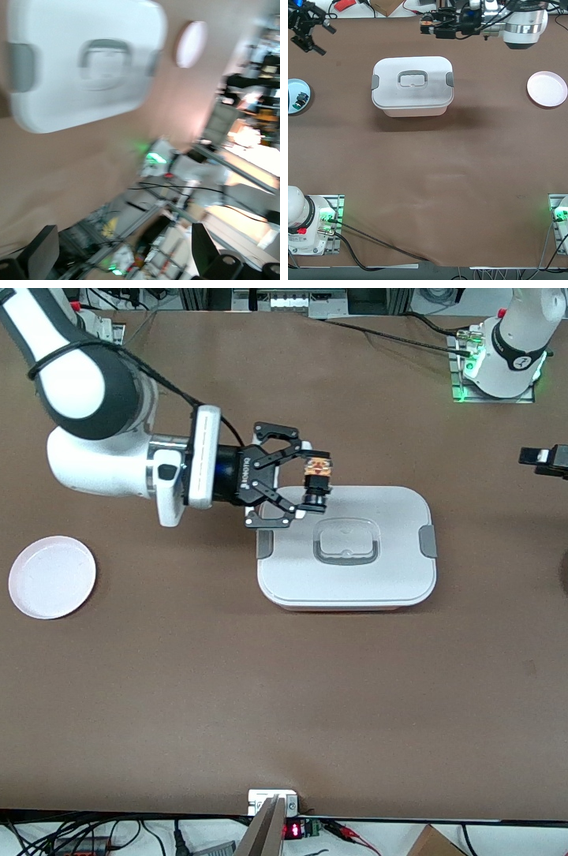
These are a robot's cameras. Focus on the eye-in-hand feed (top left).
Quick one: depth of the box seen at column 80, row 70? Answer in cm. Its depth is about 38.0 cm.
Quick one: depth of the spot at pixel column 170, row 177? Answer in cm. Its depth is about 116.7 cm.
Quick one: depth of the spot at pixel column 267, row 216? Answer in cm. Its depth is about 74.0 cm.
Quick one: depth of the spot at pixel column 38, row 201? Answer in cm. Its depth is about 69.5 cm.
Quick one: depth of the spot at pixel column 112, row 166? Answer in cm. Its depth is about 95.7 cm.
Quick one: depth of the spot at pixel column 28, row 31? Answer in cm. Its depth is about 28.7 cm.
